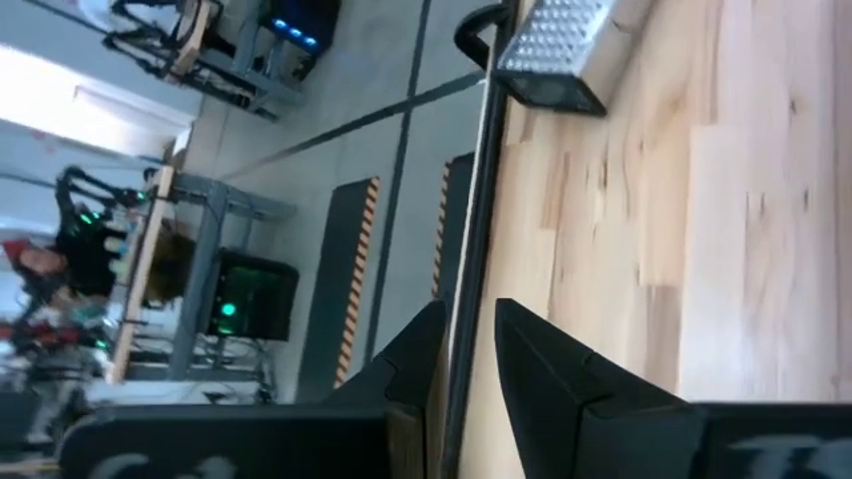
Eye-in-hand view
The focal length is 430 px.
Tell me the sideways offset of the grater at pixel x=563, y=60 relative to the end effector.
It comes to 12.4 centimetres to the right.
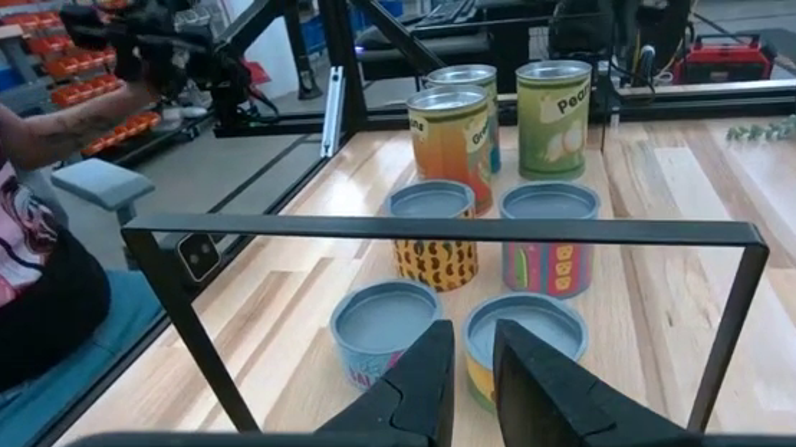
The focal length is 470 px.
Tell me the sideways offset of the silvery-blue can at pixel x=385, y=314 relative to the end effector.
It comes to 3.8 centimetres to the left.
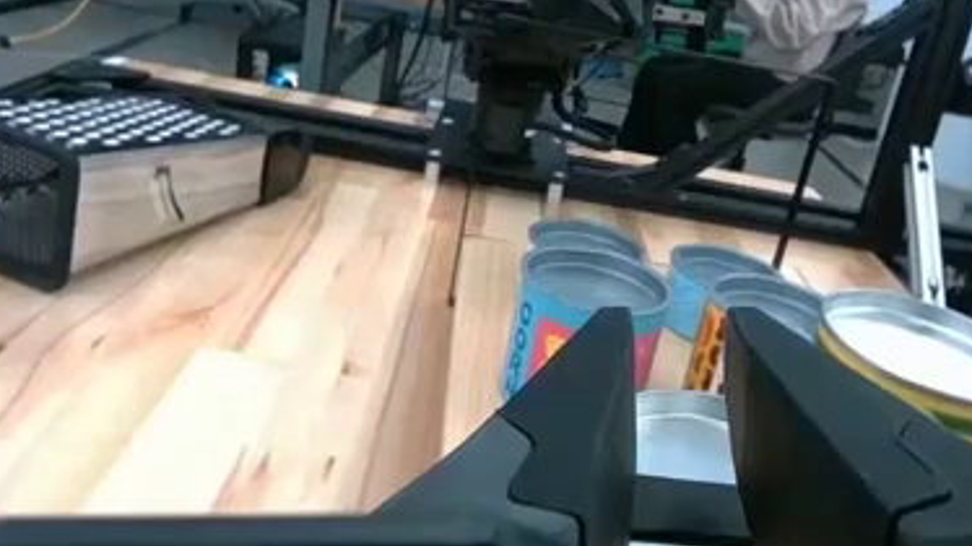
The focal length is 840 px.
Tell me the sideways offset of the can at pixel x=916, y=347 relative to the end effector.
It comes to 8.5 centimetres to the right.
